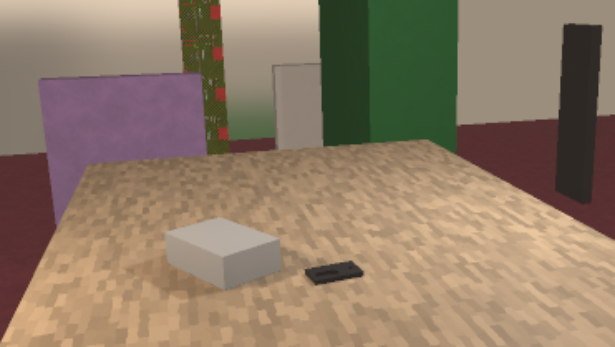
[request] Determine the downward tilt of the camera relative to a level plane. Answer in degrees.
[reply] 14
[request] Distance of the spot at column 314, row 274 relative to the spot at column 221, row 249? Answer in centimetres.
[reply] 14
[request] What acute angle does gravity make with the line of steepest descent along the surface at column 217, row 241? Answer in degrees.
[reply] 90
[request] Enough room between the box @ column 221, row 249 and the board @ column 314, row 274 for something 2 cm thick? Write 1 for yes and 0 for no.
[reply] 1
